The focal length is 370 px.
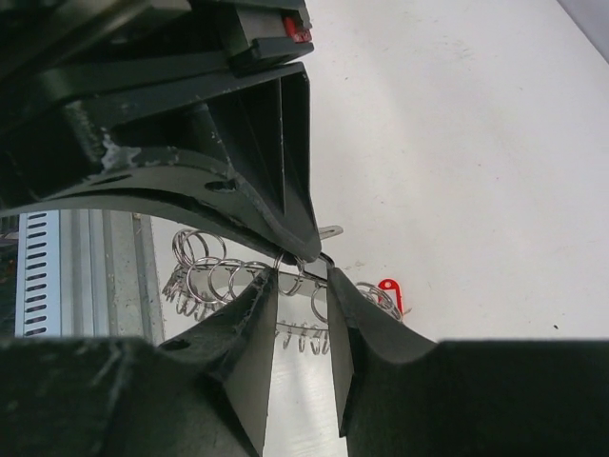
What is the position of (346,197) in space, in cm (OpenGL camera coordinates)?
(4.7, 3.8, -42.5)

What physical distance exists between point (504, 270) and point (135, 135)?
1.374 ft

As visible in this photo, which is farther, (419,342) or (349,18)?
(349,18)

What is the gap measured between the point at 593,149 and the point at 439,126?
8.49 inches

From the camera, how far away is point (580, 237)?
432 mm

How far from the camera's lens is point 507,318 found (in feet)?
1.251

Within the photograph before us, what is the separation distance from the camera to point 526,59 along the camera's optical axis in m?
0.563

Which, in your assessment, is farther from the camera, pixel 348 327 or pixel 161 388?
pixel 348 327

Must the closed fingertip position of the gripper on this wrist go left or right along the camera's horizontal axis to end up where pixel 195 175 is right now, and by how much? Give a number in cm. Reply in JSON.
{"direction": "left", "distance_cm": 2.5}

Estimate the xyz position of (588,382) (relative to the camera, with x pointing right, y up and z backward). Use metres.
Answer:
(0.025, -0.013, -0.032)

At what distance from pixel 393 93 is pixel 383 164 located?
0.394 ft

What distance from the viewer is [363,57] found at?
0.528 m

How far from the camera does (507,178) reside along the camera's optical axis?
46.0 cm

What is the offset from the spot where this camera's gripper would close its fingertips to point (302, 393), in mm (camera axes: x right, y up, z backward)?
(-2, -129, -184)

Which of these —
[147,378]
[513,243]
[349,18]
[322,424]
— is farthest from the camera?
[349,18]

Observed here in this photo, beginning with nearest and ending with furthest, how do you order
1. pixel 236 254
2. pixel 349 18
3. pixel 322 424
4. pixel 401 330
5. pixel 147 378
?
pixel 147 378 < pixel 401 330 < pixel 322 424 < pixel 236 254 < pixel 349 18

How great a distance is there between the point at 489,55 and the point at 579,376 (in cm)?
64.7

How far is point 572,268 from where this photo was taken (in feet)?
1.356

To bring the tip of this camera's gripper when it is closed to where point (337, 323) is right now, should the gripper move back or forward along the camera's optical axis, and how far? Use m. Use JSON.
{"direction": "back", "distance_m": 0.041}

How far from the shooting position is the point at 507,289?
1.296 feet

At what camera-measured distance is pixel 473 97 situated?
51.4 cm

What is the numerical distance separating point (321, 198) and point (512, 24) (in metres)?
0.472

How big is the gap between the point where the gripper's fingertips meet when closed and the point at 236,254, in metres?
0.243

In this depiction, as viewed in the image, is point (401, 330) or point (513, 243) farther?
point (513, 243)

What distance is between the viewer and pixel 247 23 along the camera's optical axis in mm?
93

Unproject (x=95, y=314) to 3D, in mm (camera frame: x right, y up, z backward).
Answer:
(-199, -79, -348)

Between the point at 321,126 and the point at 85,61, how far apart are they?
419 mm
